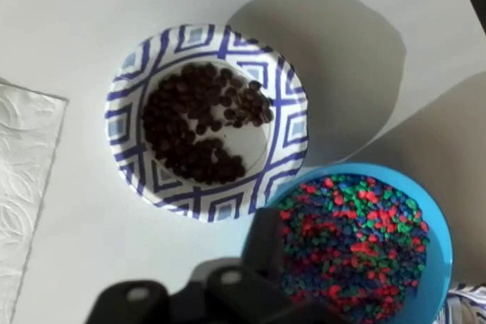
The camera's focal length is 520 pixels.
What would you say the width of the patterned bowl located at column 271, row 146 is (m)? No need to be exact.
0.15 meters

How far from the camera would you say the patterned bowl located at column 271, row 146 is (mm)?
429 millimeters

